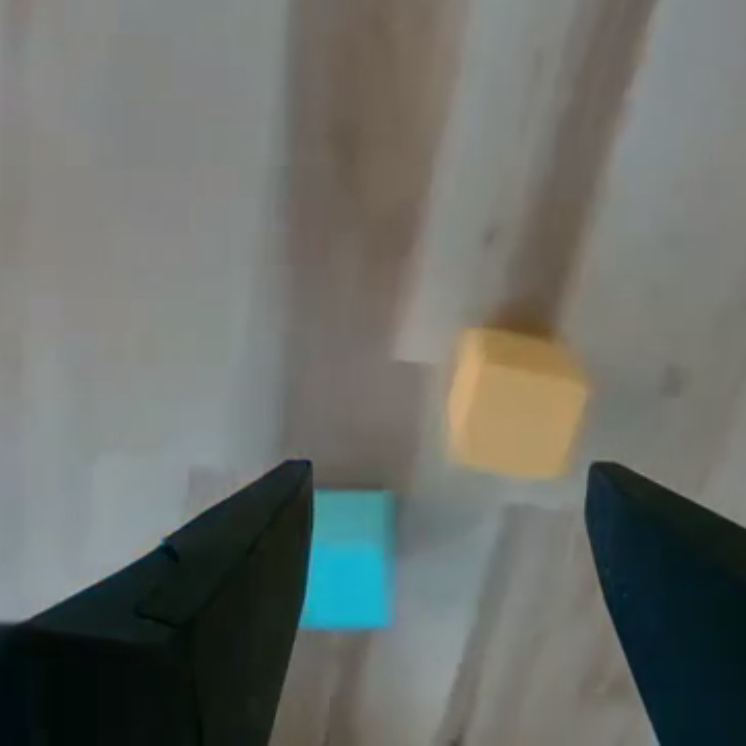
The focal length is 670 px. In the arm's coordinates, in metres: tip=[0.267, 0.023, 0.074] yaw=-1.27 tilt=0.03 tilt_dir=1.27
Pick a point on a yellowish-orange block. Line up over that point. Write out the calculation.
Yellowish-orange block: pixel (517, 400)
Where the gripper would land: (444, 341)
Error right in the image ~ 0.018 m
Error up in the image ~ -0.008 m
Image right, in the arm's axes = (cos(yaw), sin(yaw)) = (cos(-1.27), sin(-1.27)) = (0.296, -0.955)
Image up, in the arm's axes = (-sin(yaw), cos(yaw)) = (0.955, 0.296)
Move = error right * image right + error up * image up = 0.018 * (0.296, -0.955) + (-0.008) * (0.955, 0.296) = (-0.002, -0.020) m
Target = tip + move = (0.267, 0.023) + (-0.002, -0.020) = (0.265, 0.003) m
Distance to move = sqrt((-0.002)**2 + (-0.020)**2) = 0.02010 m
Lined up to begin with (within 0.02 m)? 0.02010 >= 0.02, so no
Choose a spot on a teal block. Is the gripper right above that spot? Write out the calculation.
Teal block: pixel (351, 558)
Where the gripper would land: (444, 341)
Error right in the image ~ -0.026 m
Error up in the image ~ -0.054 m
Image right, in the arm's axes = (cos(yaw), sin(yaw)) = (cos(-1.27), sin(-1.27)) = (0.296, -0.955)
Image up, in the arm's axes = (-sin(yaw), cos(yaw)) = (0.955, 0.296)
Move = error right * image right + error up * image up = -0.026 * (0.296, -0.955) + (-0.054) * (0.955, 0.296) = (-0.059, 0.009) m
Target = tip + move = (0.267, 0.023) + (-0.059, 0.009) = (0.208, 0.032) m
Distance to move = sqrt((-0.059)**2 + 0.009**2) = 0.060 m
Lined up (within 0.02 m)? 0.060 >= 0.02, so no
